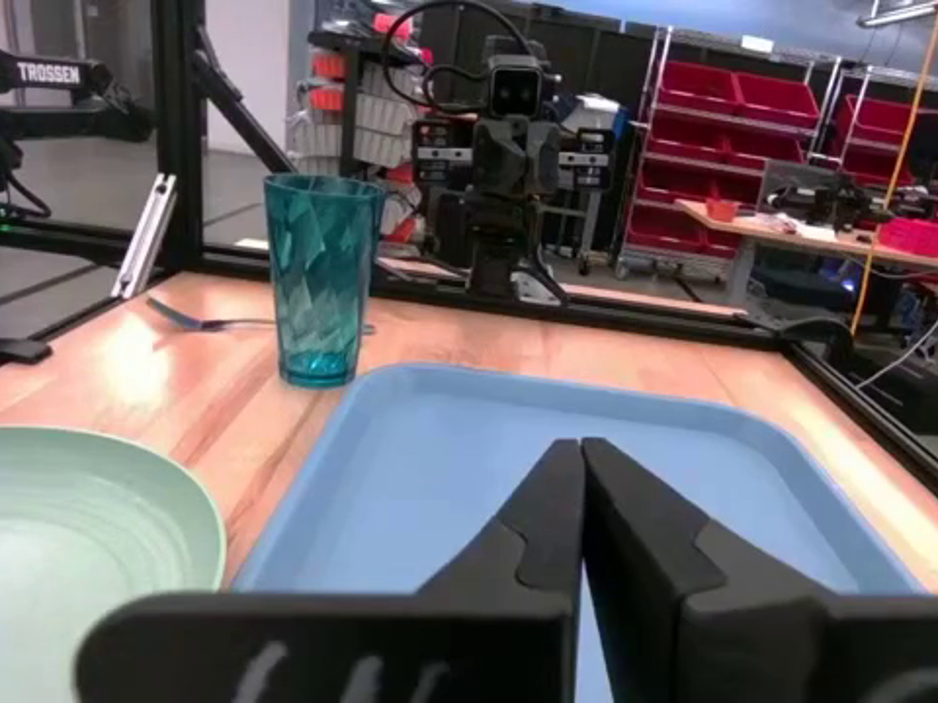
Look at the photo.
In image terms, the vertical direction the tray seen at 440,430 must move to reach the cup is up.
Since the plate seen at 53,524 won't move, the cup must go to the left in the image to meet it.
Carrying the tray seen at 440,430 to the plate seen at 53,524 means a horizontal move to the left in the frame.
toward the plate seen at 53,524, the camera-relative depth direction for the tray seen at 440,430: closer
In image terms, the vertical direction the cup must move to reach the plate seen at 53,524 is down.
